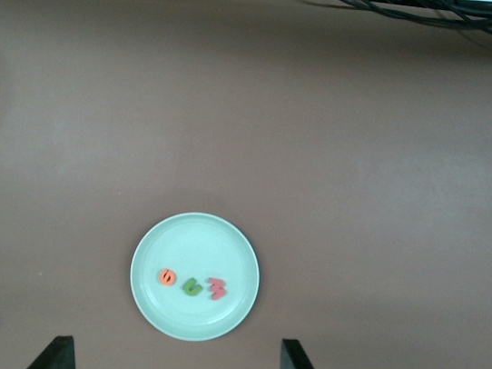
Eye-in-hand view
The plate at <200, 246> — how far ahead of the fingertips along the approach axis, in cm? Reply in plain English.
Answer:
For the fingertips to be even with the plate at <200, 246>, the arm must advance 39.1 centimetres.
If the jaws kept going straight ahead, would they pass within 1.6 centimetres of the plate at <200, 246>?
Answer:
no
